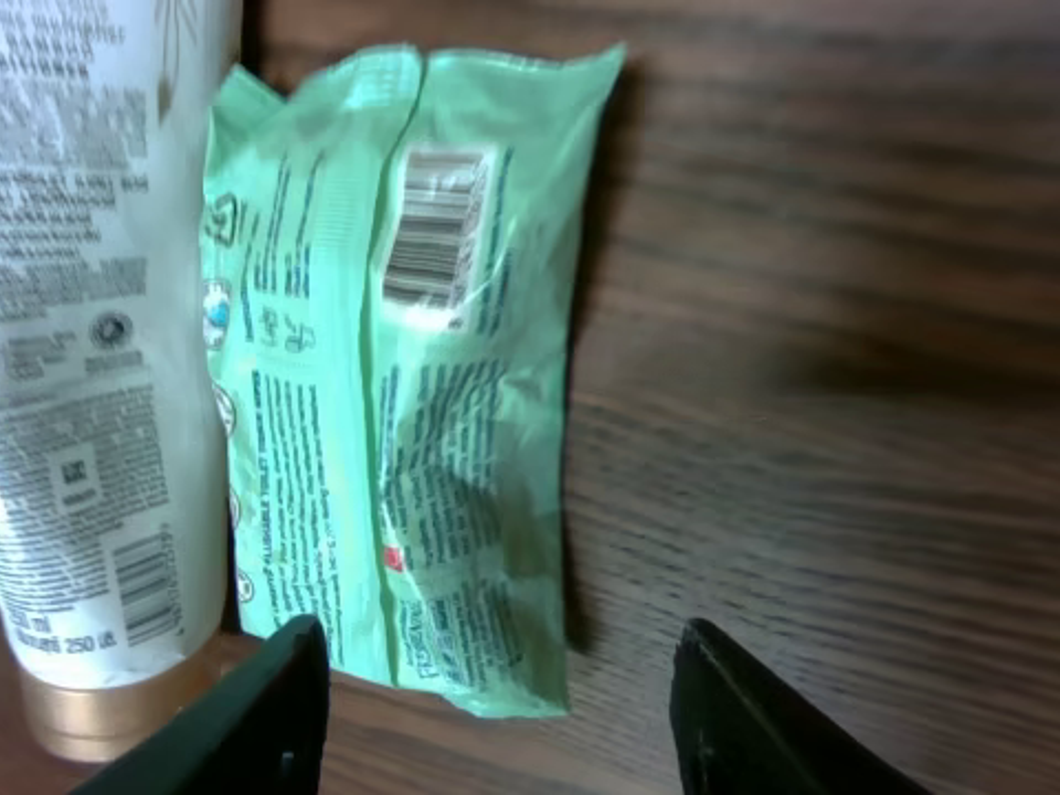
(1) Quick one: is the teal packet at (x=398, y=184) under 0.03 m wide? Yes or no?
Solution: No.
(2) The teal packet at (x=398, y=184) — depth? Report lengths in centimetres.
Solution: 11.1
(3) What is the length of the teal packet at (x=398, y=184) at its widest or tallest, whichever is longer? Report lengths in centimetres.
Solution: 11.5
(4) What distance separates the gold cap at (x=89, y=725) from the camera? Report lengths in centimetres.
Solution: 16.8
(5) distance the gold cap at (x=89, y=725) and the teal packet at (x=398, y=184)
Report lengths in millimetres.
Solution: 149
